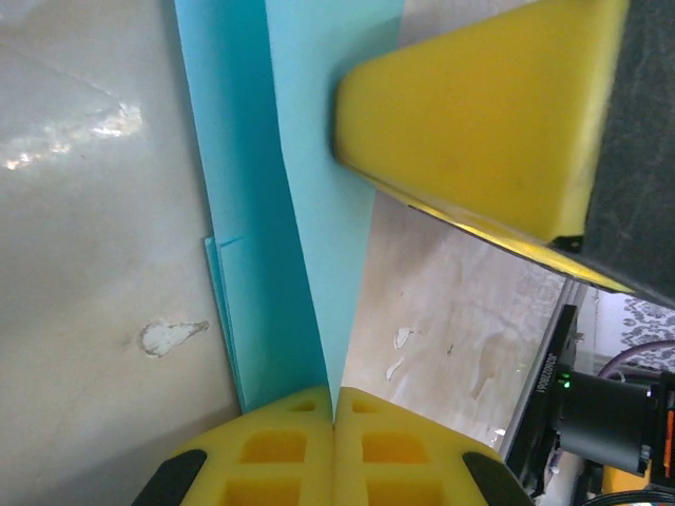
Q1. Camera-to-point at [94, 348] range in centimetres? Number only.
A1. 5.9

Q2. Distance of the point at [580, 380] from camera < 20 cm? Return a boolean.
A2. false

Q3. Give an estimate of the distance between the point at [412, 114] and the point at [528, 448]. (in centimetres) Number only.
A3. 29.6

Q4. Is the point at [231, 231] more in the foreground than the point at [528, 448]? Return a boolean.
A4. true

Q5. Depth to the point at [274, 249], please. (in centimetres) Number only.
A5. 7.5

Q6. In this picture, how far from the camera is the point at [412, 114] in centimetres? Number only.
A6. 6.1

